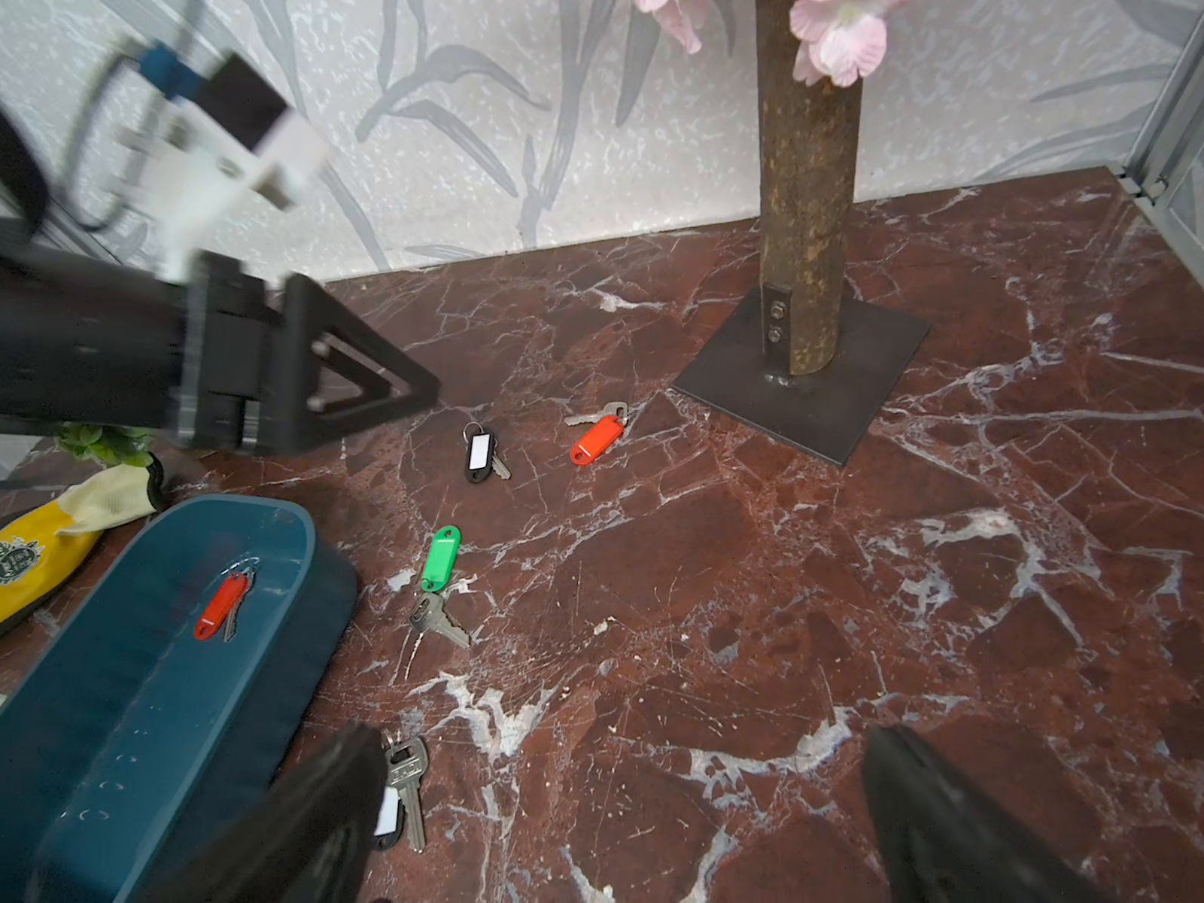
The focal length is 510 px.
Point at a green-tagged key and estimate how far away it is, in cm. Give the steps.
Location: (445, 543)
Opposite edges: (432, 591), (449, 525)
Apparent size = √((449 - 432)² + (591 - 525)²) = 68 px
Actual size ≈ 4.7 cm
Depth = focal length · actual size / apparent size = 510 · 4.7 / 68 = 35.2 cm
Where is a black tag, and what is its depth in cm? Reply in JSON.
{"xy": [481, 443], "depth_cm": 41.8}
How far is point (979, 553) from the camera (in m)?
0.29
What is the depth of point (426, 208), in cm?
59.0
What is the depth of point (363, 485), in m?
0.43
